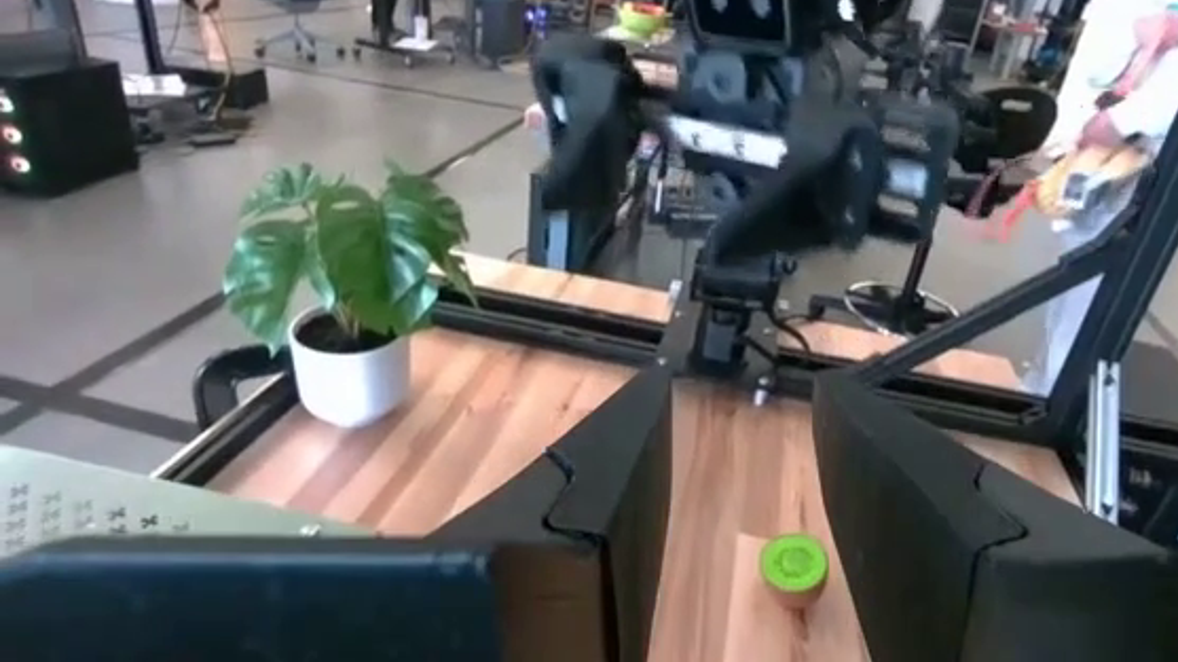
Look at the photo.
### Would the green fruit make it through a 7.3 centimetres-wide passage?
yes

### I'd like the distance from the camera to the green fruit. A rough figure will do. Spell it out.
forty-eight centimetres

